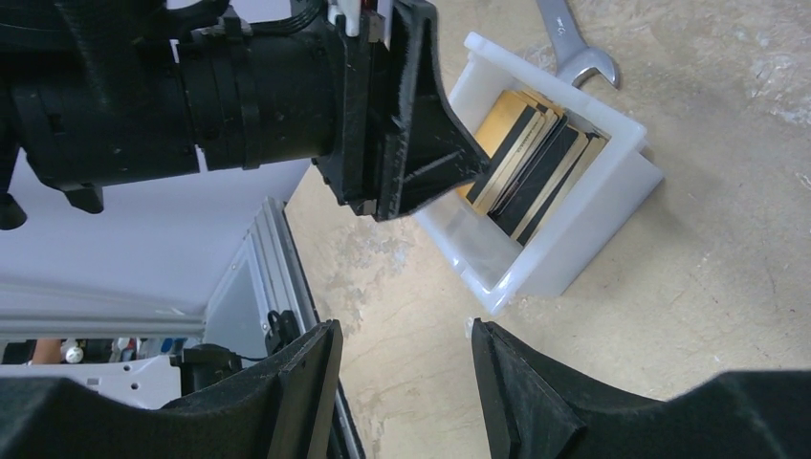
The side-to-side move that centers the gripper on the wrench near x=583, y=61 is 12.3cm right.
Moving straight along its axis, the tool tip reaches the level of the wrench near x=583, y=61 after 20.6cm.
